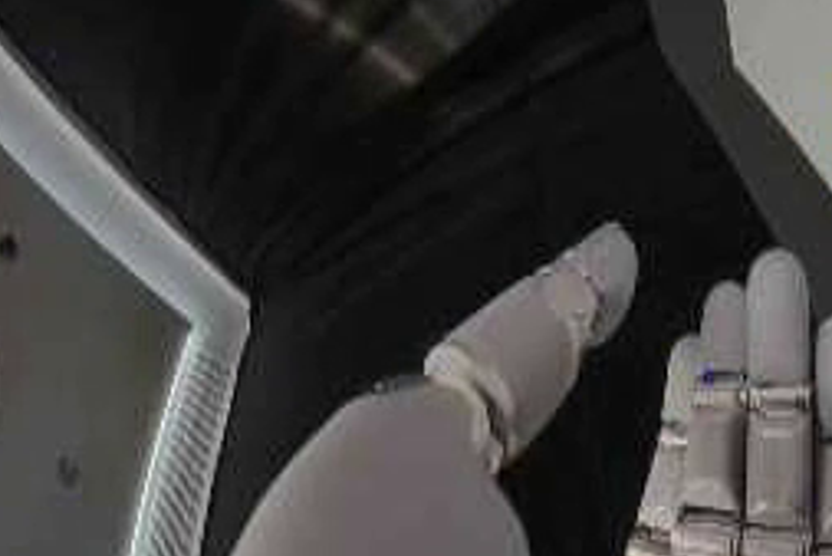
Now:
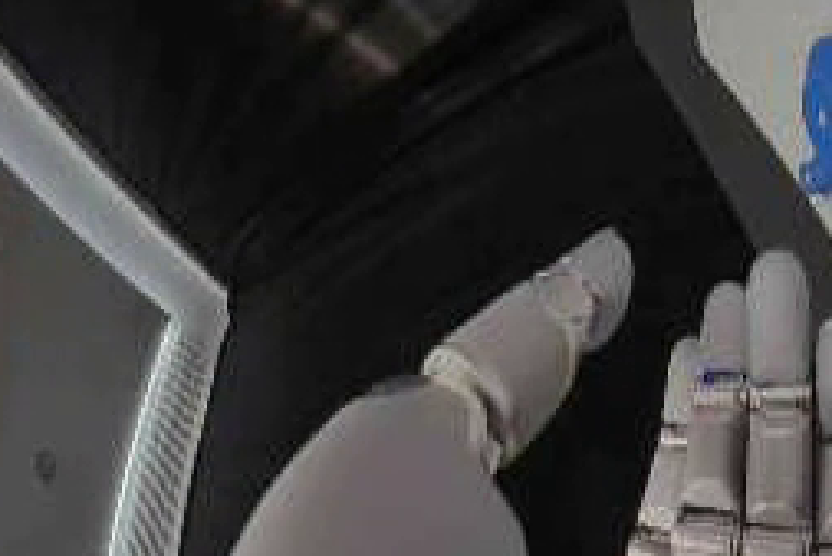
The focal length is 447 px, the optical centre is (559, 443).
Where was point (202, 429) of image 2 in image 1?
[224, 430]
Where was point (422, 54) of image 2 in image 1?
[441, 65]
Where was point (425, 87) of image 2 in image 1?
[446, 96]
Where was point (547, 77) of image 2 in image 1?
[568, 85]
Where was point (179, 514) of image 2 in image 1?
[200, 519]
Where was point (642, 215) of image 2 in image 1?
[666, 224]
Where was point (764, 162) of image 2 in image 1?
[801, 177]
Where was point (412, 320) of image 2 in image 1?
[435, 330]
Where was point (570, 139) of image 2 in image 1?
[592, 148]
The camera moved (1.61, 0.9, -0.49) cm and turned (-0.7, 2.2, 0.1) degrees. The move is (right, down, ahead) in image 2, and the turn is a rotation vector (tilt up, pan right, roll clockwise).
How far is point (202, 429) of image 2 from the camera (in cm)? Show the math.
Match in image 1: (224, 430)
Lens distortion: too large to triangulate
Estimated depth: about 131.8 cm
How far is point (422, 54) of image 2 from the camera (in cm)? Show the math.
Match in image 1: (441, 65)
Lens distortion: too large to triangulate
Estimated depth: about 117.3 cm
